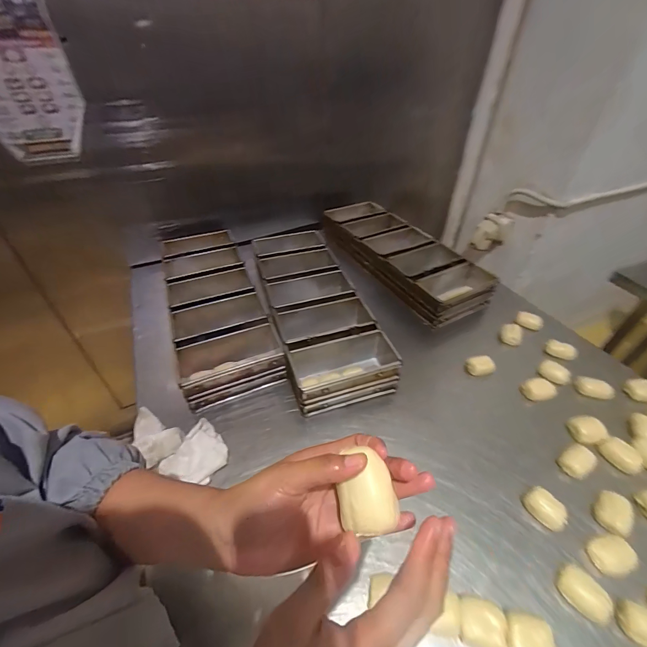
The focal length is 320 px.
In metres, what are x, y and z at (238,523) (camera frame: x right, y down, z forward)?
(-0.058, 0.136, 0.217)

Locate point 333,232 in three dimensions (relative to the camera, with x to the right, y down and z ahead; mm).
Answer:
(36, -319, 1121)

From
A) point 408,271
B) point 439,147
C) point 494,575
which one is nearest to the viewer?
point 494,575

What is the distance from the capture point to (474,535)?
0.494 meters

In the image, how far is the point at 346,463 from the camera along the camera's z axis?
0.711 feet

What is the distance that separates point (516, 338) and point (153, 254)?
1.072m

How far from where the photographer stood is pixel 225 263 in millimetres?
925

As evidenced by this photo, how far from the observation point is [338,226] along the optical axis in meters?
1.105

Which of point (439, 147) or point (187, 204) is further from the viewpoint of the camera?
point (439, 147)

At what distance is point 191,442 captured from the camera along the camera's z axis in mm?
551

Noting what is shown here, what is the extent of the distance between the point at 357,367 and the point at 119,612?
1.897 ft

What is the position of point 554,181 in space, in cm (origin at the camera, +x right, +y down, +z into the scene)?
(87.3, -53.9, 121.4)

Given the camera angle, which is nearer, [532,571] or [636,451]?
[532,571]

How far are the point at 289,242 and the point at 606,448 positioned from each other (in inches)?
35.01

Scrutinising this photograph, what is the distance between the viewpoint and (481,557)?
0.471m

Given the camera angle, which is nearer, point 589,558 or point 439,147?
point 589,558

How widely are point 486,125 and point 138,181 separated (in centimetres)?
122.4

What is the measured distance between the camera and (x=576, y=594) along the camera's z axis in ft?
1.415

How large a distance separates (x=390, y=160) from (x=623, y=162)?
2.803ft

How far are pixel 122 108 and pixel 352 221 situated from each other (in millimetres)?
691

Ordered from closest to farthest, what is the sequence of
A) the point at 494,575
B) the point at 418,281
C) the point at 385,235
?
the point at 494,575 → the point at 418,281 → the point at 385,235

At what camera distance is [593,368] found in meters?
0.747

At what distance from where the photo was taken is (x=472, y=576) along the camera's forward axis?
1.472ft
